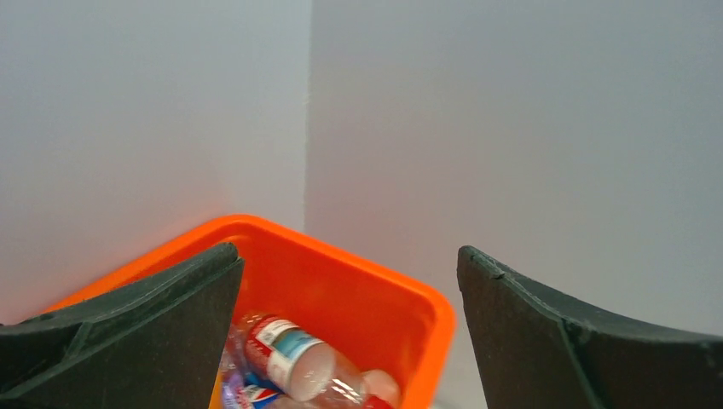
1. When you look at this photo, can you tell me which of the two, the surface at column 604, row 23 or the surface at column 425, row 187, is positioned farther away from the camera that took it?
the surface at column 425, row 187
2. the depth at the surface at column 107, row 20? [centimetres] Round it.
roughly 28 cm
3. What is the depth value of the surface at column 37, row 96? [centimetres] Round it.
roughly 26 cm
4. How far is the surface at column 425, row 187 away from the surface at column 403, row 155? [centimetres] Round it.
roughly 5 cm
